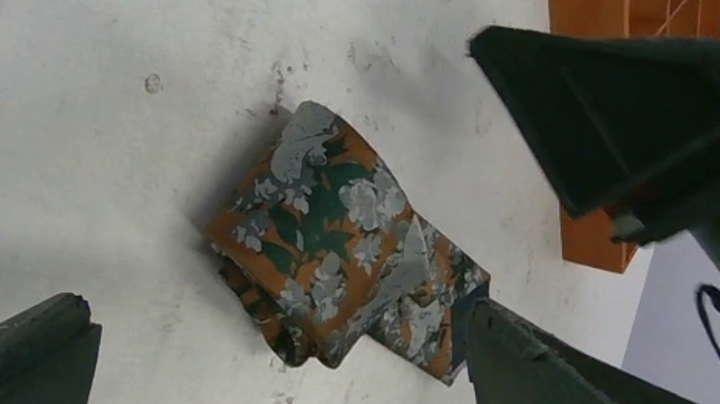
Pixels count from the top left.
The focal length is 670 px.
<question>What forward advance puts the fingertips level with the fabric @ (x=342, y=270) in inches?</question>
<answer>approx. 2.3 inches</answer>
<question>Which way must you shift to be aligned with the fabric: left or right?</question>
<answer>right</answer>
